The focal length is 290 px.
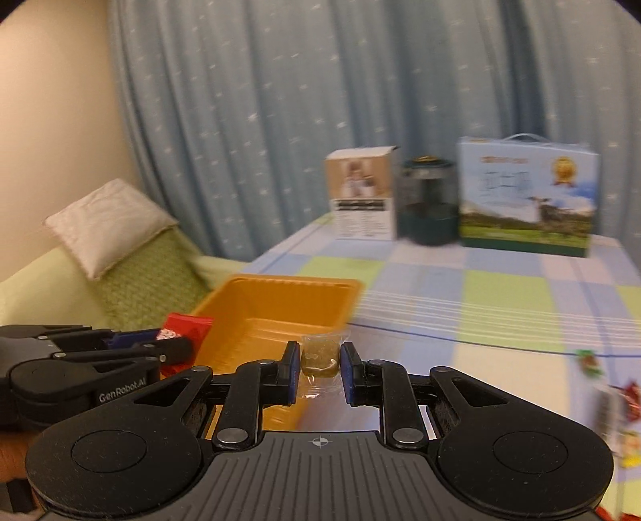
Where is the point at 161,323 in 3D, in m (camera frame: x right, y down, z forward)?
(-0.581, 0.170, 0.989)

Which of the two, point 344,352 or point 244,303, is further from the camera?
point 244,303

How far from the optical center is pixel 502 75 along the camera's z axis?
1.430 ft

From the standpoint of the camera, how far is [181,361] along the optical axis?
0.19 m

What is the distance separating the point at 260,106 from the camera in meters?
0.81

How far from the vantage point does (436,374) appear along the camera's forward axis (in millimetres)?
85

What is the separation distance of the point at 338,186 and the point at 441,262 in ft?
0.84

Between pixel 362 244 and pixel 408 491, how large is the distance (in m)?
0.58

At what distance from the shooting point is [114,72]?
95.7cm

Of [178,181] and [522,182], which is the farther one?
[178,181]

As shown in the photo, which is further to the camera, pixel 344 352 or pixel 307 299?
pixel 307 299

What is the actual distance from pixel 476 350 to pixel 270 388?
30.7cm

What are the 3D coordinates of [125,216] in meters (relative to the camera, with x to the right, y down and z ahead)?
(-0.723, -0.229, 0.936)

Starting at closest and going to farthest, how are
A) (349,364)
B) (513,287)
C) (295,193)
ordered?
(349,364), (513,287), (295,193)

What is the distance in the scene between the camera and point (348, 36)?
23.14 inches

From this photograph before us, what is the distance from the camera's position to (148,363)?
137mm

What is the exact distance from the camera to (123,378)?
115 mm

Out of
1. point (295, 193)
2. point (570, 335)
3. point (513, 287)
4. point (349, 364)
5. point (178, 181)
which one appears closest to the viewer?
point (349, 364)

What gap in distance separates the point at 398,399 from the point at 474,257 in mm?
494

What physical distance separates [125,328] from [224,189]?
65.6cm

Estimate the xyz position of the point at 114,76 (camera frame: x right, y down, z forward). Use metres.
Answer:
(-1.019, -0.999, 0.972)

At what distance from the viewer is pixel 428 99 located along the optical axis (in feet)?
2.10

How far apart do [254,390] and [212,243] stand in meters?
1.35
